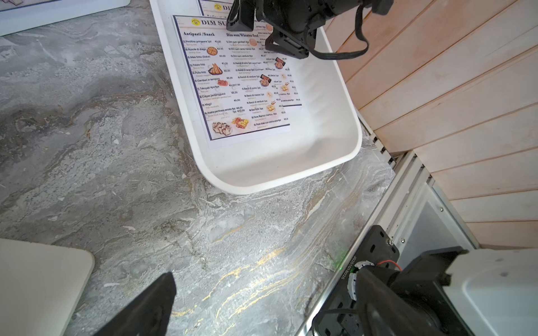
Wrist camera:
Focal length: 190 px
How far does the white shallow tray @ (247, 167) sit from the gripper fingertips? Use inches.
7.6 inches
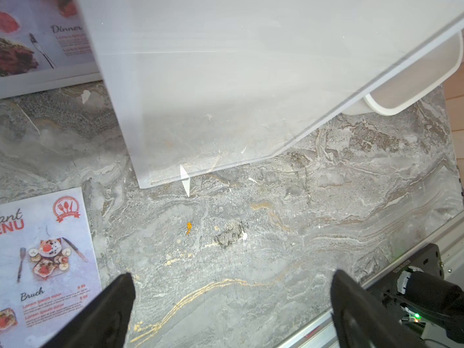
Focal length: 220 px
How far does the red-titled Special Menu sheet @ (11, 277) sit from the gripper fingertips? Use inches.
8.6 inches
